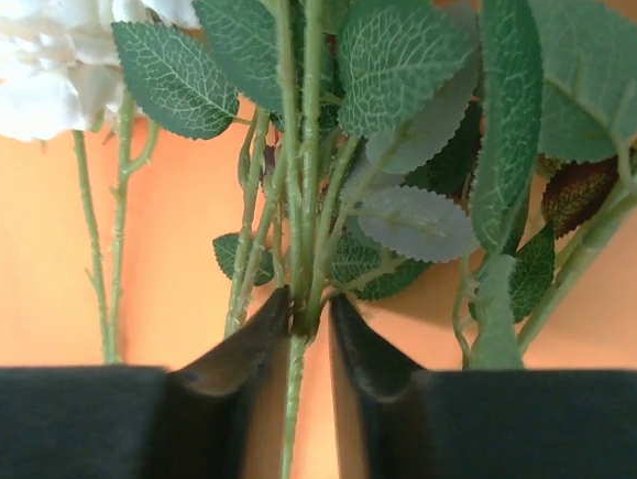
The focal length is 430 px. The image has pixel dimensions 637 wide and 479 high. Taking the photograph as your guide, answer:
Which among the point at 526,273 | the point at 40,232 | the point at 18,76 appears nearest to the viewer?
the point at 526,273

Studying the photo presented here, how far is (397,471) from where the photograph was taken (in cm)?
4.3

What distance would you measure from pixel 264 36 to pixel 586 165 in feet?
0.285

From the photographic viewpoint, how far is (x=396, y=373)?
77mm

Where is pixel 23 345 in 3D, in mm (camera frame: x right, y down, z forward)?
(-170, 61, 245)

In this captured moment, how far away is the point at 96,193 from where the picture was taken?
0.649 feet

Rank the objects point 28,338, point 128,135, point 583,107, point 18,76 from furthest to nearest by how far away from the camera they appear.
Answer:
point 28,338 > point 128,135 > point 18,76 > point 583,107

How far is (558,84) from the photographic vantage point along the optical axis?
86 mm

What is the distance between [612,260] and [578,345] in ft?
0.086

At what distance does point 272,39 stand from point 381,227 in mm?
57

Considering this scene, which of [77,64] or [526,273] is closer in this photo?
[526,273]

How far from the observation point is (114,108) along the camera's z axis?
0.527 feet

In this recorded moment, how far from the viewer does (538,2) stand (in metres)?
0.087

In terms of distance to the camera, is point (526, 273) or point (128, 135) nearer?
point (526, 273)

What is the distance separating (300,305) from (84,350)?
6.11 inches

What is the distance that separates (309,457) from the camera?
0.172m

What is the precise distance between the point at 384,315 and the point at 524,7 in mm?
98

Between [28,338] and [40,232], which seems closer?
[40,232]

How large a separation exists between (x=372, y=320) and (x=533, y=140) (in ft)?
0.273

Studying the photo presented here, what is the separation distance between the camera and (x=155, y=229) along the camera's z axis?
0.609 ft

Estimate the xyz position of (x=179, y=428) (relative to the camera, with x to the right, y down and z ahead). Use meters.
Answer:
(-0.012, 0.016, 0.037)

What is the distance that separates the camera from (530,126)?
0.083 m

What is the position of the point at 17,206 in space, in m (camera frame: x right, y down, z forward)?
(-0.159, -0.017, 0.225)
